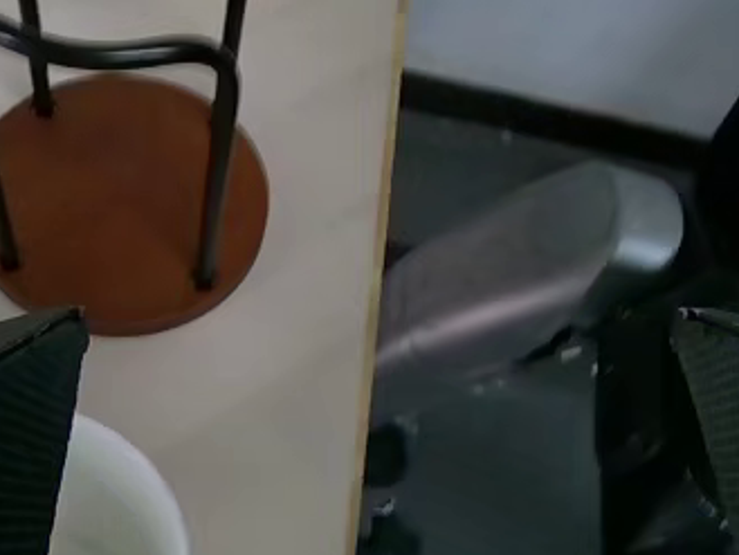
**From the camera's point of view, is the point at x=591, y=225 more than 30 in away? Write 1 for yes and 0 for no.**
0

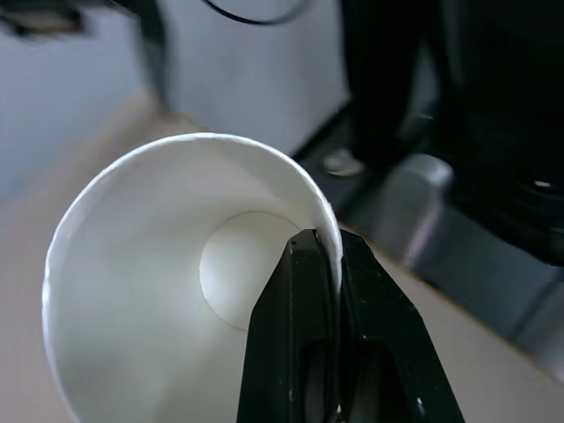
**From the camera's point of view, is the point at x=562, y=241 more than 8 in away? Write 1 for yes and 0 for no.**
1

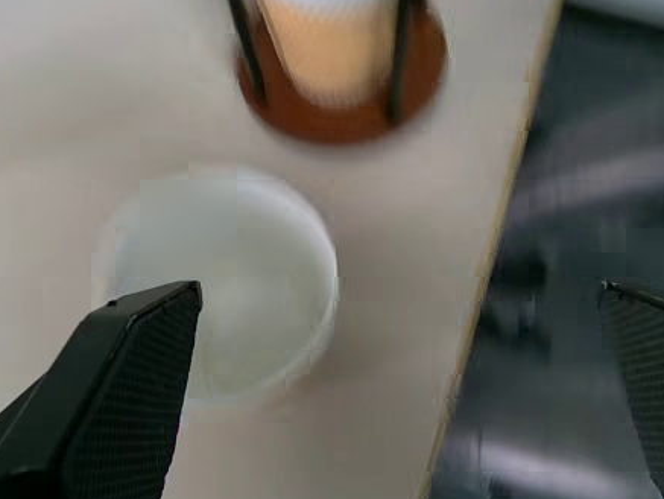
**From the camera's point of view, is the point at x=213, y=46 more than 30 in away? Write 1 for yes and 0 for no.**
0

